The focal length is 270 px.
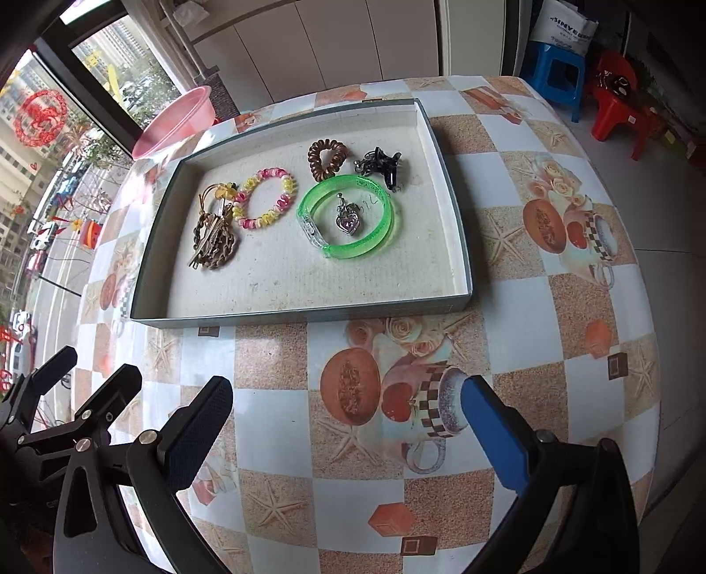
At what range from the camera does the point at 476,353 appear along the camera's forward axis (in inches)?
6.56

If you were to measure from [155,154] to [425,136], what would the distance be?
18.34 inches

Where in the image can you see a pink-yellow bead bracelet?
(264, 204)

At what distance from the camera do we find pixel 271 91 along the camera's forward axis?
1058mm

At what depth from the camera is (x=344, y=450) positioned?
0.544 feet

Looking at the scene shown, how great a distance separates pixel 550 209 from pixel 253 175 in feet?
0.94

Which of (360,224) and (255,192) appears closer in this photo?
(360,224)

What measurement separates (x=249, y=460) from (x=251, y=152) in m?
0.32

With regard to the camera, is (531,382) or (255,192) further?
(255,192)

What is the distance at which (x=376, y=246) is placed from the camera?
0.20 metres

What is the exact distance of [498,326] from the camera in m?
0.17

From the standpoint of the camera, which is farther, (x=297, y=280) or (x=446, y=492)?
(x=297, y=280)

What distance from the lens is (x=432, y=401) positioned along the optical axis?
164 millimetres

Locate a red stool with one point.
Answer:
(622, 115)

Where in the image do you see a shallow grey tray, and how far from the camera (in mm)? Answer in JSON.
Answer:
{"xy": [309, 316], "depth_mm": 177}

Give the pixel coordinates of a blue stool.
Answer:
[554, 75]

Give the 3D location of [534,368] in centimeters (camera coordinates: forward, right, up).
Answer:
(15.3, 13.2, -4.7)

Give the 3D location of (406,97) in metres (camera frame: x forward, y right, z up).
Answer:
(0.258, 0.075, 0.250)

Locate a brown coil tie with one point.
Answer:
(328, 155)

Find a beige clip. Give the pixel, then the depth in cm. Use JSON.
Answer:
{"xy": [215, 243], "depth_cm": 23.4}

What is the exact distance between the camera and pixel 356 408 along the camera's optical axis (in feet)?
0.57

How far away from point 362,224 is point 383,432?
0.15m

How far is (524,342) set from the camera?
0.16m
